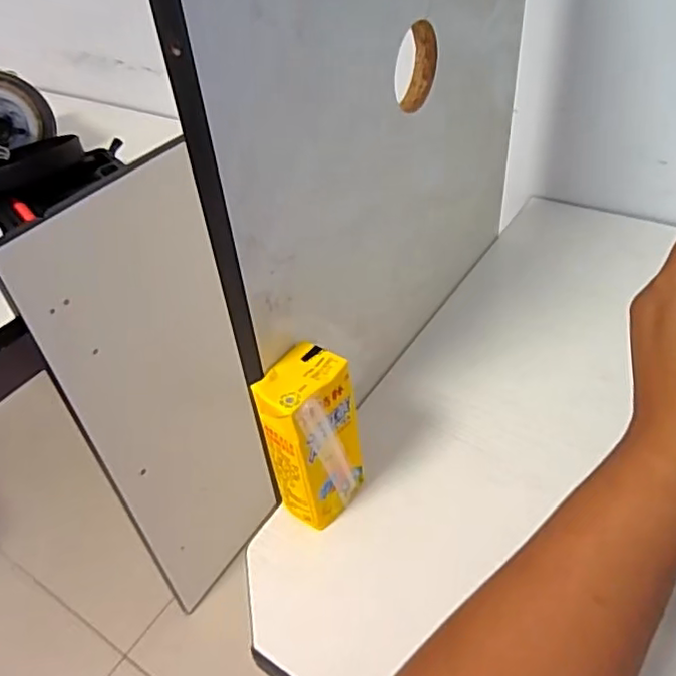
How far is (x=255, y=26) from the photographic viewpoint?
0.27 metres

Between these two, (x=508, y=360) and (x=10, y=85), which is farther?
(x=10, y=85)

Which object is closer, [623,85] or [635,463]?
[635,463]

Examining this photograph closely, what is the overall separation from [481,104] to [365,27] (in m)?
0.21

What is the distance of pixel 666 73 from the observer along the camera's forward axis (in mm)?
608

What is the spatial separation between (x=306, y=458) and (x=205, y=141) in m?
0.20

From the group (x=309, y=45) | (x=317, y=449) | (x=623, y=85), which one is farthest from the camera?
(x=623, y=85)

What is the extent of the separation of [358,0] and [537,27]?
0.40 m

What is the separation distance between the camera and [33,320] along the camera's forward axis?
659 millimetres

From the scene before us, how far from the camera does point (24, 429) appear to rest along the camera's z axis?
1581 mm

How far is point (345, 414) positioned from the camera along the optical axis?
1.310 feet

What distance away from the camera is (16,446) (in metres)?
1.55

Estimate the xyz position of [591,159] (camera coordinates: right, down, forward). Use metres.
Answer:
(0.298, -0.212, 0.698)

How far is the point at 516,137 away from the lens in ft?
2.38

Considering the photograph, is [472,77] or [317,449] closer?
[317,449]

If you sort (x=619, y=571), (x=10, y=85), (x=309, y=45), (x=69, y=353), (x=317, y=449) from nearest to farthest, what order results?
(x=619, y=571), (x=309, y=45), (x=317, y=449), (x=69, y=353), (x=10, y=85)

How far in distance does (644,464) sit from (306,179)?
0.23 meters

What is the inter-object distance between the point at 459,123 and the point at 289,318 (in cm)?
24.8

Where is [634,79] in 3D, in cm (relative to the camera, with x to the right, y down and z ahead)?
(31.6, -27.7, 62.7)

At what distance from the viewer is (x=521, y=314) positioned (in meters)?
0.60

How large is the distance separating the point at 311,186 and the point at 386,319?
0.18m

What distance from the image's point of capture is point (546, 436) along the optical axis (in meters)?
0.47

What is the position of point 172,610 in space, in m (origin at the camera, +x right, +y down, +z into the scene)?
(-0.324, 0.526, 1.194)
